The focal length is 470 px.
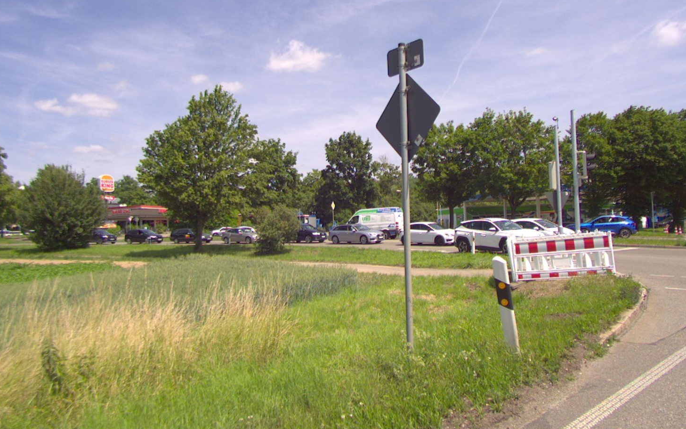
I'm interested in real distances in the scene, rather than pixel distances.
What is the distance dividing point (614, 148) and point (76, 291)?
149 feet

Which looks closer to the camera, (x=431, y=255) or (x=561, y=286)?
(x=561, y=286)

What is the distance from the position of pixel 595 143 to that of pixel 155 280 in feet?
141

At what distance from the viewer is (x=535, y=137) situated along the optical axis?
148 feet

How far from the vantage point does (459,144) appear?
157ft

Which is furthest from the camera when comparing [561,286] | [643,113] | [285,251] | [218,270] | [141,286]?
[643,113]

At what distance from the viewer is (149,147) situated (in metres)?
31.0

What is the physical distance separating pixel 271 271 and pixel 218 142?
17.6 meters

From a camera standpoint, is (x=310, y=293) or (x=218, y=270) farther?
(x=218, y=270)

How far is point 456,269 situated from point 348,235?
18.3 metres

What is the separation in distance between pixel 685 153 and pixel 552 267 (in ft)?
124

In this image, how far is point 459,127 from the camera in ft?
164

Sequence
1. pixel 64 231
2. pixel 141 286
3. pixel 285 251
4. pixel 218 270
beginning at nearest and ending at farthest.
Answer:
pixel 141 286 < pixel 218 270 < pixel 285 251 < pixel 64 231

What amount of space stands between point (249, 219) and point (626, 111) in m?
37.8

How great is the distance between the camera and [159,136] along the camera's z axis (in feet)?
99.6

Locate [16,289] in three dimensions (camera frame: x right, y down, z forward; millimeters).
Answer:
(-10478, 2318, 14664)

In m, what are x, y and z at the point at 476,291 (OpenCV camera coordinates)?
(3.32, 1.85, 11.82)

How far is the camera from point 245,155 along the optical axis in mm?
30377

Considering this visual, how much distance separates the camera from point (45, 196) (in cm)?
3599

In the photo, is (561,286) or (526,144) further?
(526,144)

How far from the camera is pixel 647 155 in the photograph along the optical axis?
42.3 metres

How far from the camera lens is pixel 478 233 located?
72.5 feet

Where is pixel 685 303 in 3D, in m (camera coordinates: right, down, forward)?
(5.74, 1.44, 8.06)
